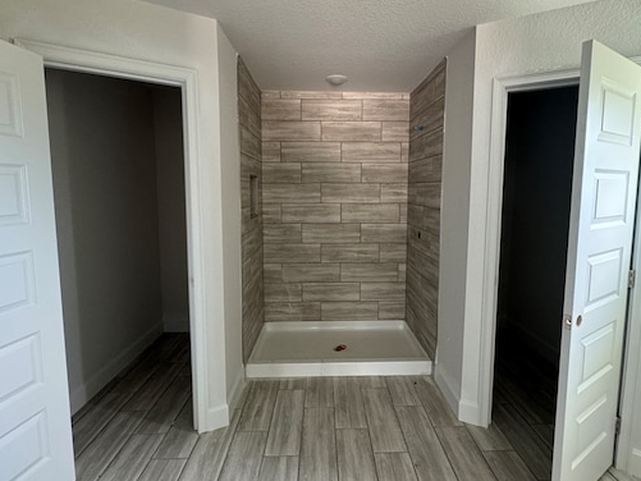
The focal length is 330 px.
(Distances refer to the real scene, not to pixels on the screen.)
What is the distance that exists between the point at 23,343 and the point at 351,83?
2.80m

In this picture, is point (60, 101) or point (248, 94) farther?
point (248, 94)

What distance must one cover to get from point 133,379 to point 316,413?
151 centimetres

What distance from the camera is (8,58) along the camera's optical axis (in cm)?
131

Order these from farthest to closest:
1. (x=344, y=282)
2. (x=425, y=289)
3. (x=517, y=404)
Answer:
(x=344, y=282), (x=425, y=289), (x=517, y=404)

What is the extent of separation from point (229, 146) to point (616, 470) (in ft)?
9.35

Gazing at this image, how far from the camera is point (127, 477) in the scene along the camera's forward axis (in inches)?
71.5

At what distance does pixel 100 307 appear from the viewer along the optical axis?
257 centimetres

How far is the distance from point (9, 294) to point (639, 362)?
2897mm

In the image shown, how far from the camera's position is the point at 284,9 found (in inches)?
64.5

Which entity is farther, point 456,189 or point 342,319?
point 342,319

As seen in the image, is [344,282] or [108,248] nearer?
[108,248]

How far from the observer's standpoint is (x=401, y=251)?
135 inches

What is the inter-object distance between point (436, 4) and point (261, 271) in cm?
266

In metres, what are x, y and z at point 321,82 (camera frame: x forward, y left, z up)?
(2.86, -0.02, 1.45)

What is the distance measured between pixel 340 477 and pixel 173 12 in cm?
260

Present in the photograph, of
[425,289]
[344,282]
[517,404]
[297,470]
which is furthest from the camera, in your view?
[344,282]

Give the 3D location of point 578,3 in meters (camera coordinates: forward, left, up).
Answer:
(1.50, -1.30, 1.19)

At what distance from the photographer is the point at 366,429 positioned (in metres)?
2.13

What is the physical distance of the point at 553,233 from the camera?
279 centimetres

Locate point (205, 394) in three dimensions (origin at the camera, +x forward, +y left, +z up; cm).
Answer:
(209, 69, -93)

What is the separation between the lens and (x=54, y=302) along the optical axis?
1.58 meters

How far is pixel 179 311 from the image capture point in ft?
11.7
